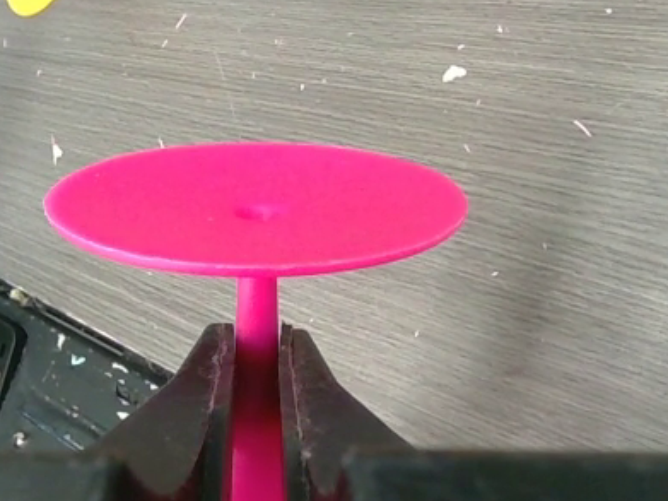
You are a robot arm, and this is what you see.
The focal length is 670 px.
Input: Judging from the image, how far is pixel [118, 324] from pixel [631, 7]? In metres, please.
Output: 0.313 m.
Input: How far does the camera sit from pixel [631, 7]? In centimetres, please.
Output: 29.0 cm.
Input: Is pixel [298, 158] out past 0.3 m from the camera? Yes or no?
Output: No.
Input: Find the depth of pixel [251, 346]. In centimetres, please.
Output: 12.7 cm.
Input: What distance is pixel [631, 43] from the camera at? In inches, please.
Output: 11.3 in.
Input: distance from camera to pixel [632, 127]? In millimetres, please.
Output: 283 mm.
